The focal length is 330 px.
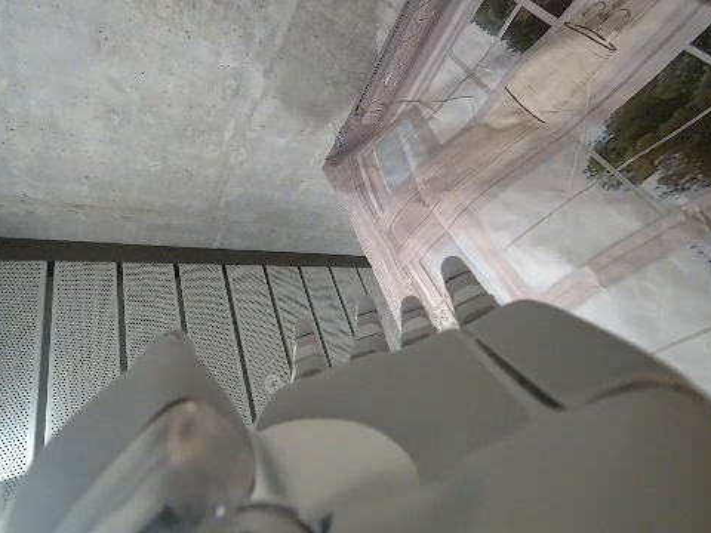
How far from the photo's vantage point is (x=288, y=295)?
4.927ft

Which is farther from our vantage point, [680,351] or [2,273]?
[2,273]

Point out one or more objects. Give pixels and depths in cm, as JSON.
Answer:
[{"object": "concrete ceiling", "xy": [104, 119], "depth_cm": 81.0}]

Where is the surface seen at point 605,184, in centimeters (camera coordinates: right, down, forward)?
(31.8, -9.7, 47.0)

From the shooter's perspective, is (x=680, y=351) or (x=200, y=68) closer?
(x=680, y=351)

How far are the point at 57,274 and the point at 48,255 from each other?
0.237 ft

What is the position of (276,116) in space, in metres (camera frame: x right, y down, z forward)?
(-0.253, -0.432, 1.020)

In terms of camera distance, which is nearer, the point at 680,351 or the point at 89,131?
the point at 680,351

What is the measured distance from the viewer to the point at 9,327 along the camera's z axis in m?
0.830

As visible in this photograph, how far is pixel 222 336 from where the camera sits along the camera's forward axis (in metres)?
1.205

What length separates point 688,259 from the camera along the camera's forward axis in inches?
15.68

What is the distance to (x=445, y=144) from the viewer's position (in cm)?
69.5

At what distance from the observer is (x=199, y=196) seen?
3.743ft

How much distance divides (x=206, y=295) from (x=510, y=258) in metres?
1.100

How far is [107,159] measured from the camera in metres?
0.892

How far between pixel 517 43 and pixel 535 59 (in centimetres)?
6.2

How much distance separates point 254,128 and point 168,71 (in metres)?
0.277

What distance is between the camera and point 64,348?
0.882m
